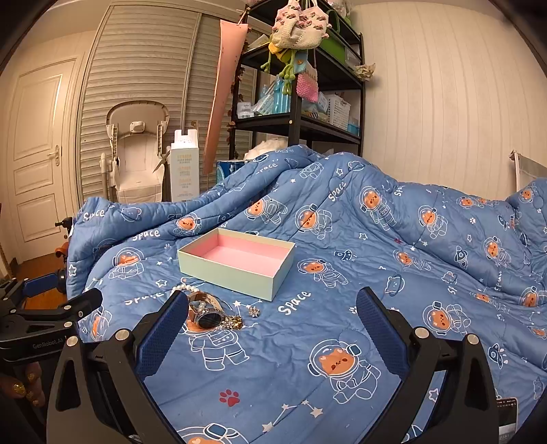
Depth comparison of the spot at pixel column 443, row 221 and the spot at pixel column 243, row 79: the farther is the spot at pixel column 243, row 79.
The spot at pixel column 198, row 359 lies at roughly 20.4 cm from the camera.
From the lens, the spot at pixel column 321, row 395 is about 17.4 cm away.
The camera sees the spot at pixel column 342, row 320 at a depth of 29.7 cm.
